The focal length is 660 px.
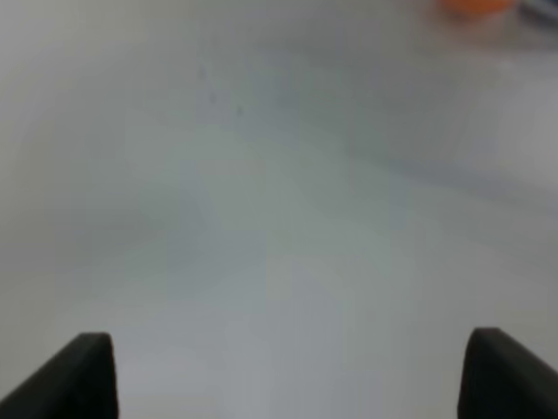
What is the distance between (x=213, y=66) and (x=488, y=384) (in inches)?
16.94

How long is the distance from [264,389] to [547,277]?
20.3cm

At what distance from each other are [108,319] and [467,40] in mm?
349

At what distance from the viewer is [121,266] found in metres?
0.435

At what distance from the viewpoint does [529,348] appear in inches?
16.50

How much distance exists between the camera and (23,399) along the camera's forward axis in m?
0.096

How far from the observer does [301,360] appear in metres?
0.411

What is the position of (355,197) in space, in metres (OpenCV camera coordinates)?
(0.054, -0.009, 0.469)

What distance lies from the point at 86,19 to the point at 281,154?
0.626ft

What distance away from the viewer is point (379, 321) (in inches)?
16.80

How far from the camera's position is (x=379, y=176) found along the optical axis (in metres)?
0.477

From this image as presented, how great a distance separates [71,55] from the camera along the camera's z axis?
19.86 inches

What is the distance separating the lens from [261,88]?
1.649 ft

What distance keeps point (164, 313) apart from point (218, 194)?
0.302ft

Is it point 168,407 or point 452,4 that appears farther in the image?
point 452,4

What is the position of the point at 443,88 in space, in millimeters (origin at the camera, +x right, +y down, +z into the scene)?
(125, -92, 514)

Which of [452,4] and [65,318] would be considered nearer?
[65,318]

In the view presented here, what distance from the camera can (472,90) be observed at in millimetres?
515

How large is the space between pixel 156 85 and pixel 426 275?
240 mm

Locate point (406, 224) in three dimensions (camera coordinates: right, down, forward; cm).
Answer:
(8.8, 1.1, 46.2)
